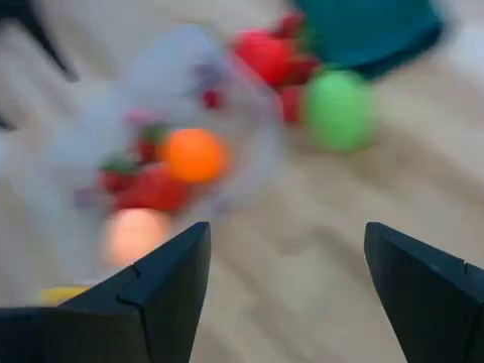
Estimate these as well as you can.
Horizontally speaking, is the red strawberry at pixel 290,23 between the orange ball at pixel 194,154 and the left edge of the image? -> no
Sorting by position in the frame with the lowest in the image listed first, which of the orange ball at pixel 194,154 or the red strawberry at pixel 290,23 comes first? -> the orange ball
